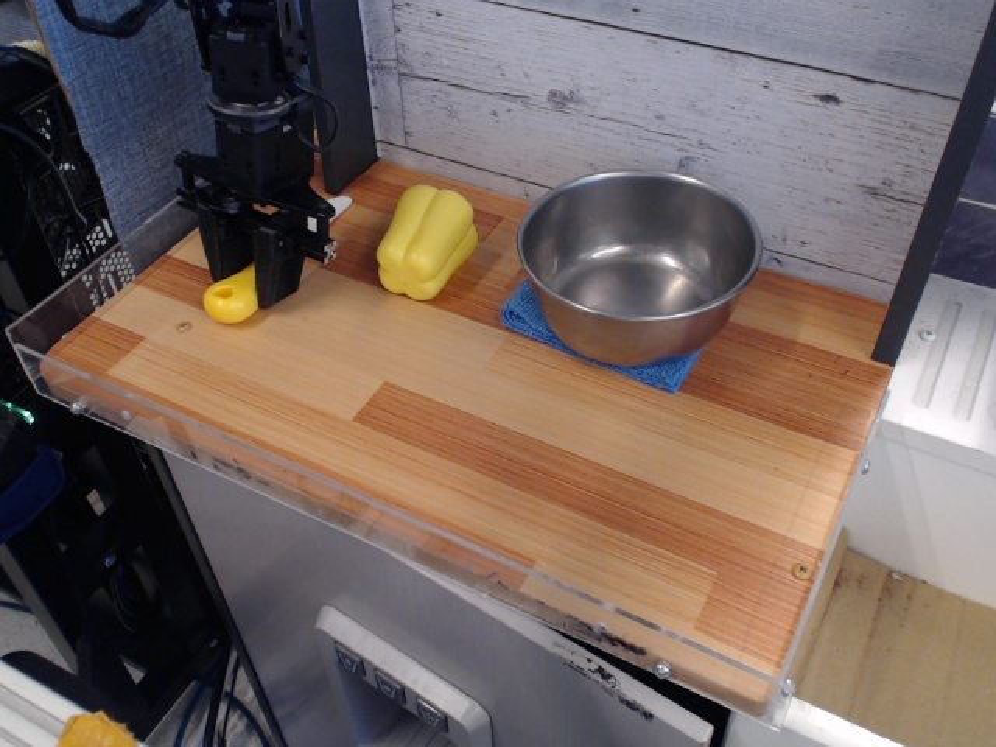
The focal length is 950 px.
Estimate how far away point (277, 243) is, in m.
0.489
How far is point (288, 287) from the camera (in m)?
0.526
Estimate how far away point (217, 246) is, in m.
0.514
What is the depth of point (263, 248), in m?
0.495
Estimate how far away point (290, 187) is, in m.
0.496
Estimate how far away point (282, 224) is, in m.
0.492
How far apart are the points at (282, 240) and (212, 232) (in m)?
0.047
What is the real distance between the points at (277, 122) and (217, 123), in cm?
3.0
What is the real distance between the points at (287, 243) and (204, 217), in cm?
5.1
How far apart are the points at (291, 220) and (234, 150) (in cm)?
4.4
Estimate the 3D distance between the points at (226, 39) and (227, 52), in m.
0.006
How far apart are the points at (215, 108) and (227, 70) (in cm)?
1.9
